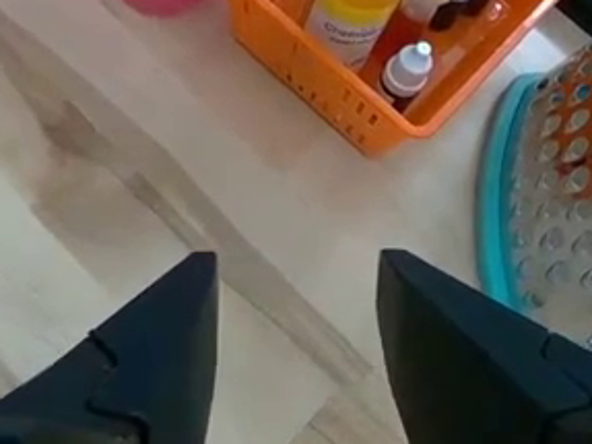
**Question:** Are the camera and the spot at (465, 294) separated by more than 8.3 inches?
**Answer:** No

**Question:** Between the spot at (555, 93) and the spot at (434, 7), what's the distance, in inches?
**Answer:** 2.5

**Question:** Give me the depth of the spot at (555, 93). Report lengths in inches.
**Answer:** 11.4

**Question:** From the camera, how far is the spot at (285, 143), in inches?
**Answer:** 11.9

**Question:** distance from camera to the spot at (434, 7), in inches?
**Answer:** 11.1

